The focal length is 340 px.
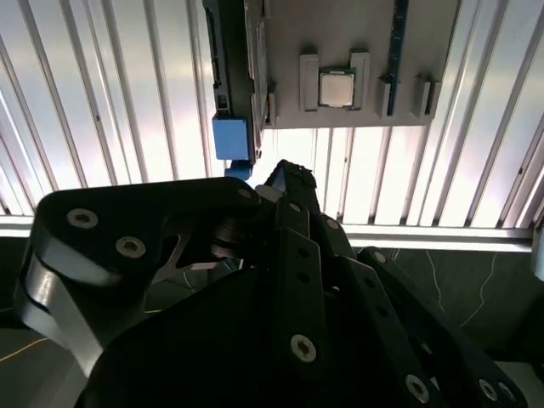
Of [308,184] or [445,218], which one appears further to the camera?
[445,218]

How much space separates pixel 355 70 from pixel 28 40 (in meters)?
0.325

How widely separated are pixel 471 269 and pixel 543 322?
0.585m

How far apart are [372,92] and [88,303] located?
32.4cm

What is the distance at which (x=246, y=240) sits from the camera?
4.41 inches

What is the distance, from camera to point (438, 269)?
152.2 centimetres

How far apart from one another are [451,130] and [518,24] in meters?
0.106

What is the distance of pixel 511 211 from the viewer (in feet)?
1.343

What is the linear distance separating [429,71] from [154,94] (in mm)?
278

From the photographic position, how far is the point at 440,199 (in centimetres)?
40.6

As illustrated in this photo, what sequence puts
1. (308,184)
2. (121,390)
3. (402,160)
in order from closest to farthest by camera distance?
(121,390) < (308,184) < (402,160)

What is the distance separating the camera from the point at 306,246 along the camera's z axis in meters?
0.097

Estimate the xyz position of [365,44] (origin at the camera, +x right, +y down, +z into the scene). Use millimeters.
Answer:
(89, -147, 311)

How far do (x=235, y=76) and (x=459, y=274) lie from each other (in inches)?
64.84

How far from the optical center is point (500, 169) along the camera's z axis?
1.250 feet

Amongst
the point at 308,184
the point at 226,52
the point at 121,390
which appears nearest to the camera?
the point at 121,390

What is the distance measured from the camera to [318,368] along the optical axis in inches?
2.43

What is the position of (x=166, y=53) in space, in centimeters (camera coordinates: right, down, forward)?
(-10.4, -14.8, 33.3)

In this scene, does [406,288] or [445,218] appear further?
[445,218]

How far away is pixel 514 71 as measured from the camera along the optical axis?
0.325m

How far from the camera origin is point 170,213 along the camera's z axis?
8.8 centimetres

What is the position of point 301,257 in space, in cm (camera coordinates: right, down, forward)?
(0.8, 1.5, 9.0)

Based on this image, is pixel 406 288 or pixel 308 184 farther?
pixel 308 184
